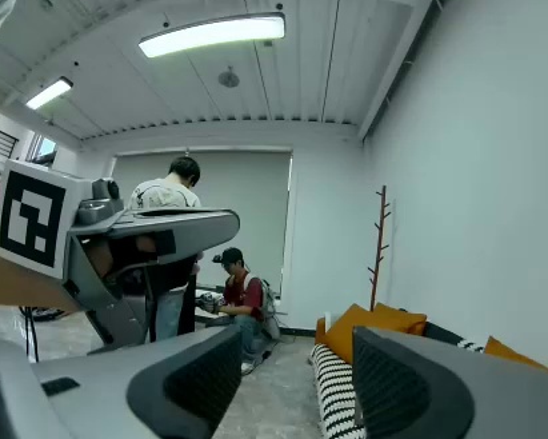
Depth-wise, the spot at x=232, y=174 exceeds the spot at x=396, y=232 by 1.32 m.
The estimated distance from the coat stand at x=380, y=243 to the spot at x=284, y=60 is 2.07 m.
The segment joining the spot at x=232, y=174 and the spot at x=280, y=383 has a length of 2.67 m.
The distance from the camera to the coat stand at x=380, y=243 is 1.64 m.
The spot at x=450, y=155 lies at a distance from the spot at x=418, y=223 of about 0.57 m.
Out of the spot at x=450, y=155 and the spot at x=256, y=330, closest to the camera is the spot at x=450, y=155.
